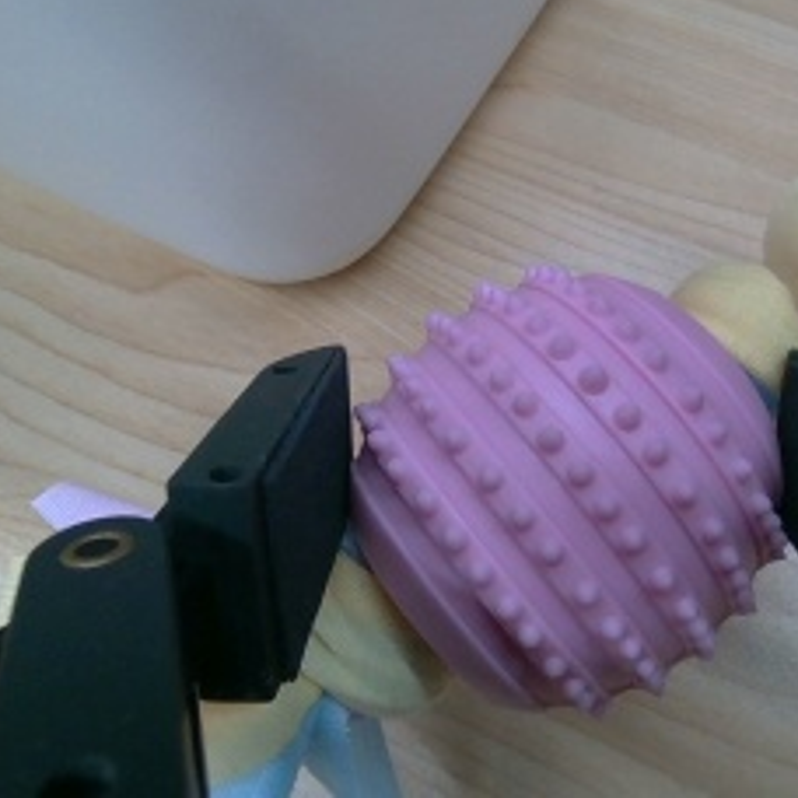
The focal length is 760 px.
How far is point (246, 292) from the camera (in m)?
0.201
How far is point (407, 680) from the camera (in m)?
0.094
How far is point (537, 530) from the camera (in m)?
0.081
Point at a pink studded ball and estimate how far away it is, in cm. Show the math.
Location: (568, 474)
Edges: (424, 632), (713, 343)
Apparent span = √((713 - 424)² + (632 - 343)²) = 409 px
True span ≈ 4.8 cm
Distance from the camera = focal length · true span / apparent span = 760 · 4.8 / 409 = 8.9 cm
